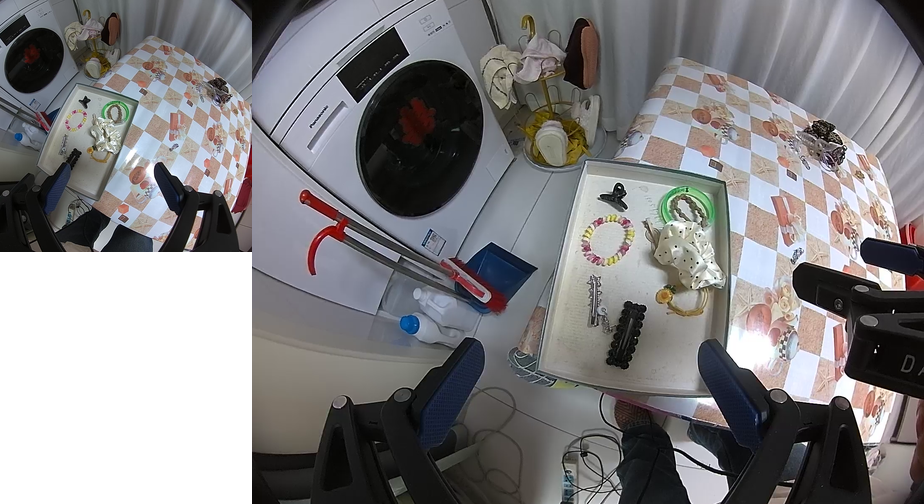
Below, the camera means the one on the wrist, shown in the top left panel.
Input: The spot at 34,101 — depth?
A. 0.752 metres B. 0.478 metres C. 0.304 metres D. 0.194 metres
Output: A
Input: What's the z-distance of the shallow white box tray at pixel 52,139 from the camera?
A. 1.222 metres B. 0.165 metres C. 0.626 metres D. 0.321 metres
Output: D
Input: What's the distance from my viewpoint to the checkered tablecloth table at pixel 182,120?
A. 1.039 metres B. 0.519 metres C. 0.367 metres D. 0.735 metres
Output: C
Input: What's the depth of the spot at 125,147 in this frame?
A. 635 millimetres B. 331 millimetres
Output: B
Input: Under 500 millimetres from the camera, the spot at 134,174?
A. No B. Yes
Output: B
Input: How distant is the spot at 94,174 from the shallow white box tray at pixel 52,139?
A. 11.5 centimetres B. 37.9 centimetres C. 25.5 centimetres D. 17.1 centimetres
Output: D
